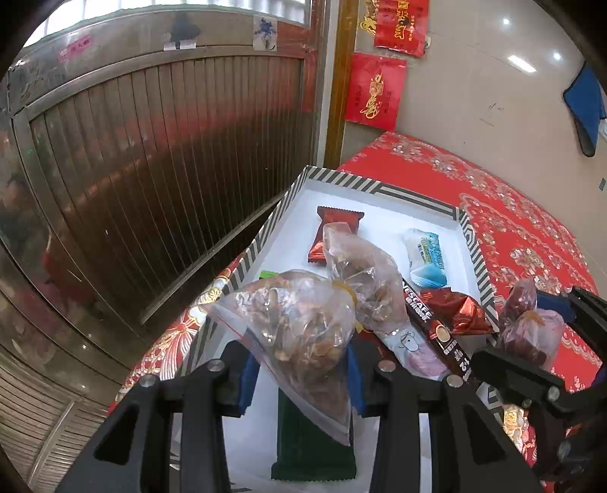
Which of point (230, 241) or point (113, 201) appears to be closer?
point (113, 201)

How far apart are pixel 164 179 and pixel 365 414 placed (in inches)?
15.59

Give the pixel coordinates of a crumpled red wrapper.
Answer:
(459, 309)

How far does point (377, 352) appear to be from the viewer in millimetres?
87

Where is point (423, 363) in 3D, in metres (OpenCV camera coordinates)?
(0.088, 0.073, 0.138)

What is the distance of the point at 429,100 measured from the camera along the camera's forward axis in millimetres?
504

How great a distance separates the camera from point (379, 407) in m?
0.063

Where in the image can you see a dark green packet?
(303,444)

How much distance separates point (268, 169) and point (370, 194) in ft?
1.194

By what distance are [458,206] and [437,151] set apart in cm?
33.2

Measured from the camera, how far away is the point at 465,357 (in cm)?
13.3

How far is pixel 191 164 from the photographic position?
35.2 centimetres

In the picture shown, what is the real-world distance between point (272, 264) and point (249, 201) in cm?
38.5

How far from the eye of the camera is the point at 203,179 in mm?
394

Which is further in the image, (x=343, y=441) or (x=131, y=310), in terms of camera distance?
(x=131, y=310)

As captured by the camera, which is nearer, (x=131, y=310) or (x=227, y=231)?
(x=131, y=310)

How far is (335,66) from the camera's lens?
1.661ft

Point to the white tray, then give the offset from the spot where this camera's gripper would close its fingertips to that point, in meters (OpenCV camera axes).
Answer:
(383, 189), offset (0.107, -0.126, 0.142)

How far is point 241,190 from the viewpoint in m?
0.509

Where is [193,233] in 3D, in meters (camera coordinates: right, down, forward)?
(-0.214, -0.056, 0.431)
